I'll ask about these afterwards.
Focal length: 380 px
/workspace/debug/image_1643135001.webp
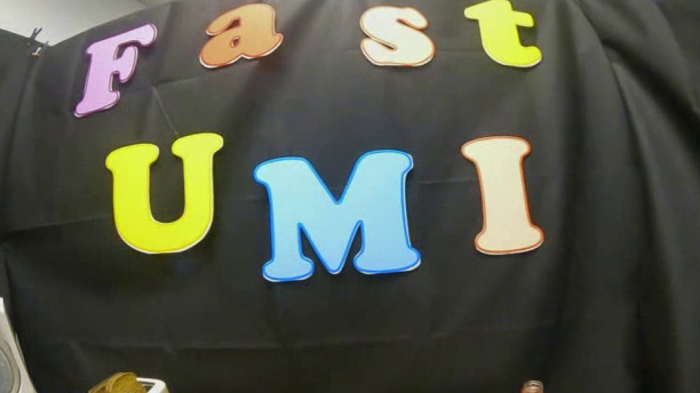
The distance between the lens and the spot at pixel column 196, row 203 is 31.5 inches.
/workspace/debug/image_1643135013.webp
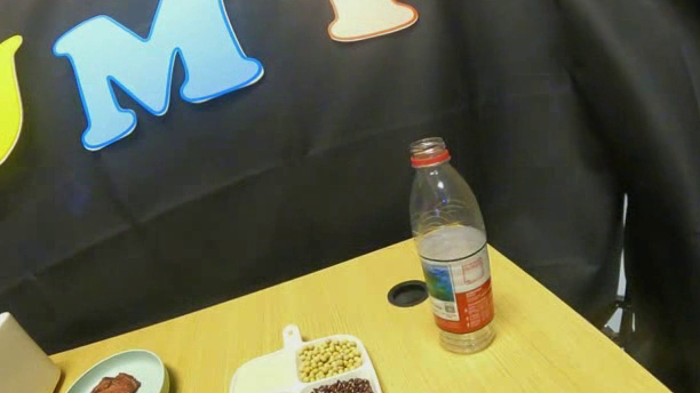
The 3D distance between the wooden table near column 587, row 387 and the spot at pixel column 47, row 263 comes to 34.5 inches.
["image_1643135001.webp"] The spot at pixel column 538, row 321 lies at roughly 29.3 inches from the camera.
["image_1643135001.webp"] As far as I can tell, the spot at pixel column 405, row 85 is 34.4 inches from the camera.
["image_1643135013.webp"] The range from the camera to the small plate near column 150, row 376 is 15.3 inches.
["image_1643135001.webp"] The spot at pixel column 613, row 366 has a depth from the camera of 23.9 inches.
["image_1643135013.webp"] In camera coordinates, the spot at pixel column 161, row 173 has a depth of 22.6 inches.
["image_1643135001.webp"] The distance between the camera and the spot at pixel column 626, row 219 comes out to 27.4 inches.
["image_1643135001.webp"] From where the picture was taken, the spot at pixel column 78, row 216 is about 30.4 inches away.
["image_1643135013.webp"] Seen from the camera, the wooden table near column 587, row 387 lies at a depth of 8.5 inches.
